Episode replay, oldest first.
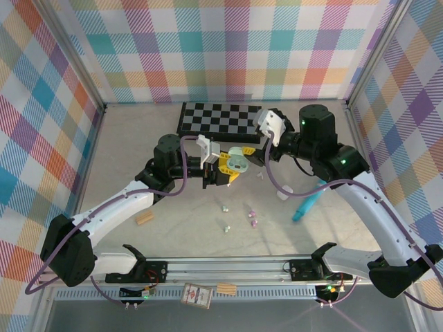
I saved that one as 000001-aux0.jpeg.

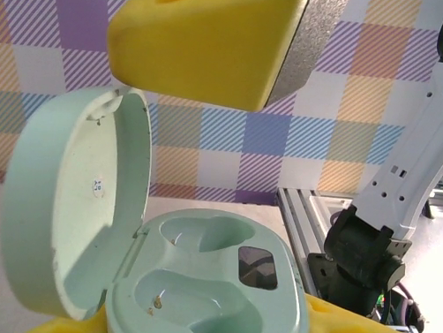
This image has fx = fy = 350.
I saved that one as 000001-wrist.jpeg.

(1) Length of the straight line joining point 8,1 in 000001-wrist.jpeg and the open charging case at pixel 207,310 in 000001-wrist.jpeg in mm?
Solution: 703
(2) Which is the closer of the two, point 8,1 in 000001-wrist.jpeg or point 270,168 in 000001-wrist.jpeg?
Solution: point 8,1 in 000001-wrist.jpeg
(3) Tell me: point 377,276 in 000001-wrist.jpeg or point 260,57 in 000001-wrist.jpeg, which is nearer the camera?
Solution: point 260,57 in 000001-wrist.jpeg
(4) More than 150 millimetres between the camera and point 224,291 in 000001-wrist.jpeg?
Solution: no
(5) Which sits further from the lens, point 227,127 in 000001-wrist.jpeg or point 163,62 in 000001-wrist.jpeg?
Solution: point 227,127 in 000001-wrist.jpeg
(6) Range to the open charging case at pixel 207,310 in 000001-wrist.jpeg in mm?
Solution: 65
